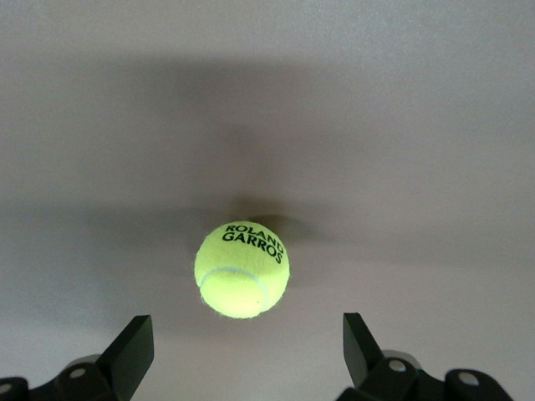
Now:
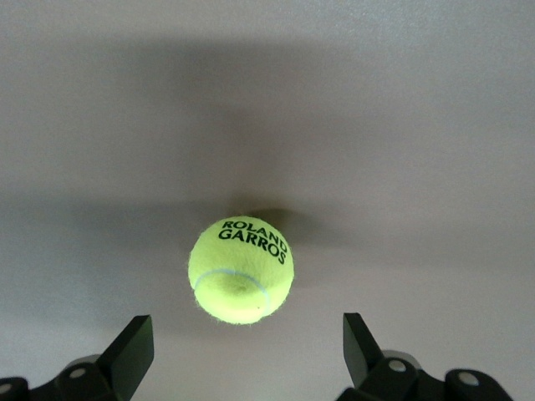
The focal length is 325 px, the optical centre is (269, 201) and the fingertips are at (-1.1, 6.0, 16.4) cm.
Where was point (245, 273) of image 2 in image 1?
[246, 271]
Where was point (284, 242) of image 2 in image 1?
[281, 244]
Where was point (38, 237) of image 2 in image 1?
[53, 241]
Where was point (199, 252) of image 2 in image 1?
[205, 253]
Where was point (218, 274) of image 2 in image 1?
[222, 272]
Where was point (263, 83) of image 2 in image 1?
[261, 98]
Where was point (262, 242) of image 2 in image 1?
[261, 244]
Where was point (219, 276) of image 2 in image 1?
[223, 273]
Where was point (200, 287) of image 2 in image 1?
[205, 284]
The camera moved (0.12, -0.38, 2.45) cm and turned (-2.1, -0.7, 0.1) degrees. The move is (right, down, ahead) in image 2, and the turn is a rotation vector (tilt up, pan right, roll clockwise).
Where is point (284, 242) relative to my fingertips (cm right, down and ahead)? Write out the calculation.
Match in image 1: (281, 244)
Lens distortion: small
Without the rotation = (281, 244) rotated by (2.1, 0.7, -0.1) degrees = (285, 232)
Disparity in y = 232 - 242 = -10 px
Pixels from centre = 232 - 201 = 31 px
Depth = (focal length * move down - pixels from centre * move ahead) / disparity = (325 * (-0.38) - 31 * 2.45) / (-10) = (-123.5 - 75.95) / (-10) = -199.45 / (-10) = 19.9 cm
Right of the camera = (x - centre x) * depth / focal length = (284 - 269) * 19.9 / 325 = 0.9 cm
Down from the camera = (y - centre y) * depth / focal length = (242 - 201) * 19.9 / 325 = 2.5 cm
From the fingertips = (right, down, depth) - fingertips = (0.9, 2.5, 19.9) - (-1.1, 6.0, 16.4) = (2.0, -3.5, 3.5) cm
Between the fingers? no
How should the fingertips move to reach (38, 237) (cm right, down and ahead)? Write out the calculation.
Match in image 1: (53, 241)
Lens distortion: small
Without the rotation = (53, 241) rotated by (2.1, 0.7, -0.1) degrees = (60, 229)
Disparity in x = 60 - 38 = 22 px
Pixels from centre = 60 - 269 = -209 px
Depth = (focal length * move right - pixels from centre * move ahead) / disparity = (325 * 0.12 - (-209) * 2.45) / 22 = (39 - (-512.05)) / 22 = 551.05 / 22 = 25.0 cm
Right of the camera ~ -18.1 cm
Down from the camera ~ 2.8 cm
From the fingertips = (right, down, depth) - fingertips = (-18.1, 2.8, 25.0) - (-1.1, 6.0, 16.4) = (-17.0, -3.2, 8.6) cm
Between the fingers? no
